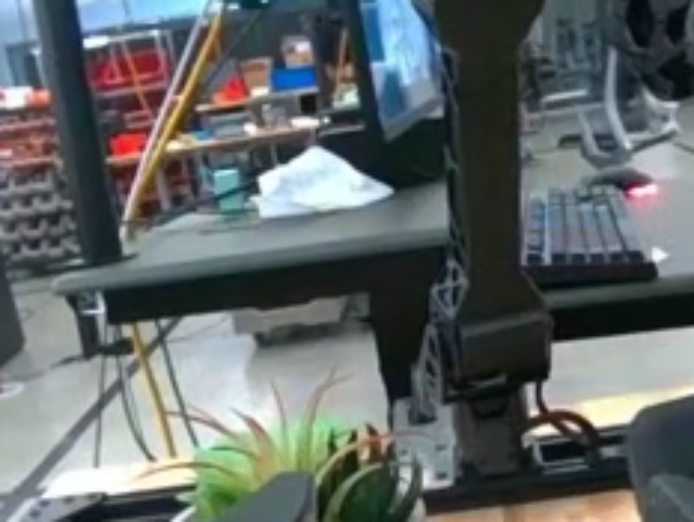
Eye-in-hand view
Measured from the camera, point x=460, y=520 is 0.67m away.
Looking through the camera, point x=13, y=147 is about 4.66m away.
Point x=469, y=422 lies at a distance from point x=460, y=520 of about 0.07m.
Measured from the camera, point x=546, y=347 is 0.65m away.
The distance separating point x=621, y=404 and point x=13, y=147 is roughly 4.31m.
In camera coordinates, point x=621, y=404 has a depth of 0.79m.
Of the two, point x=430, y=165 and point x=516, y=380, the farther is point x=430, y=165.
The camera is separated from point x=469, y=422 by 0.69m.
